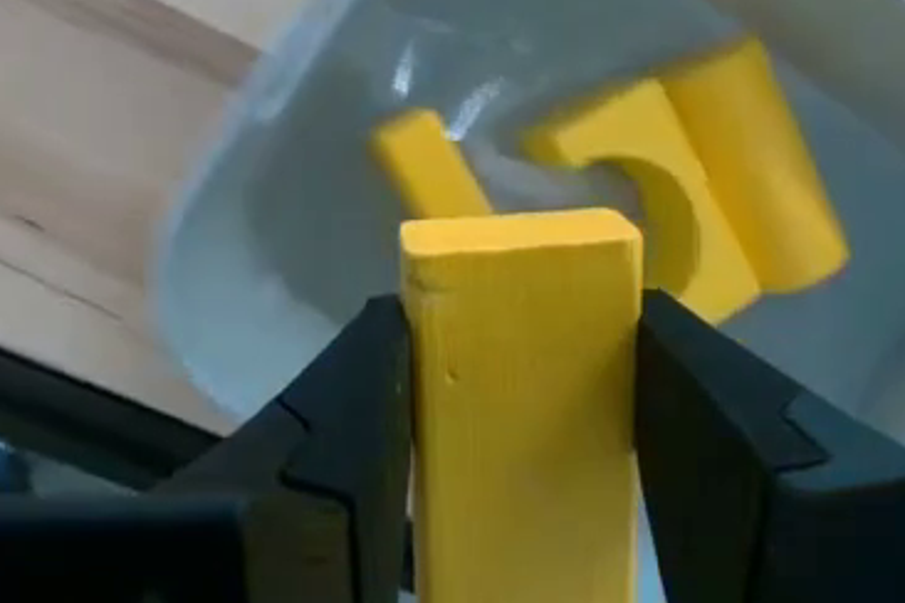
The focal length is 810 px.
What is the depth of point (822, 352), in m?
0.233
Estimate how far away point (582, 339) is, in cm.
9.4
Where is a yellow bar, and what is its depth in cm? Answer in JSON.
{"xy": [730, 105], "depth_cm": 18.7}
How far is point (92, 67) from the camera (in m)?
0.195
